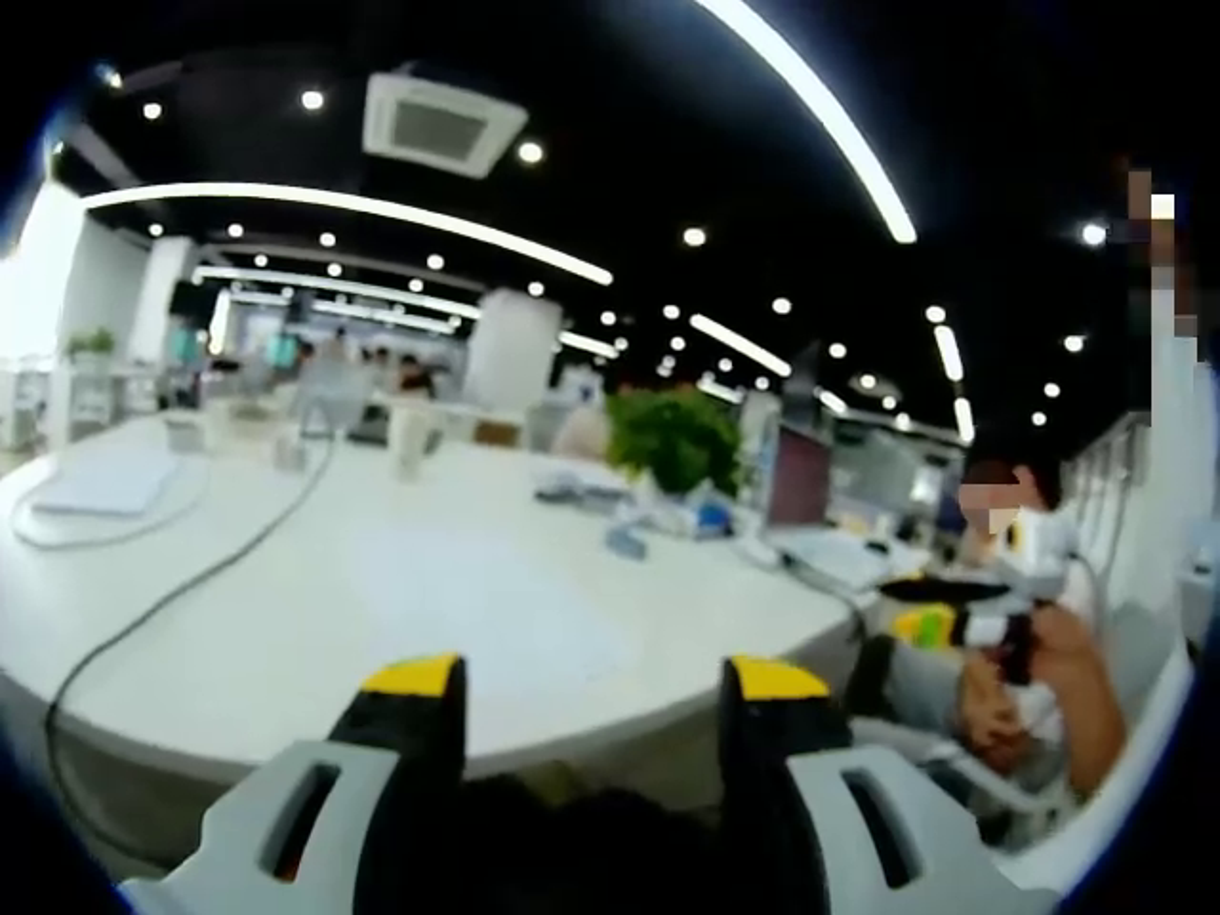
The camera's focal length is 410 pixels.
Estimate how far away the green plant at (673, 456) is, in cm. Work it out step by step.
Real span ~ 21.2 cm
Opposite edges: (673, 391), (673, 494)
Span in pixels = 494 - 391 = 103 px
Depth = focal length * real span / span in pixels = 410 * 21.2 / 103 = 84.4 cm
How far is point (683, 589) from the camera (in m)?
0.495
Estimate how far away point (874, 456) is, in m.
5.082
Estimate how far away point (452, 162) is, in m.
2.140
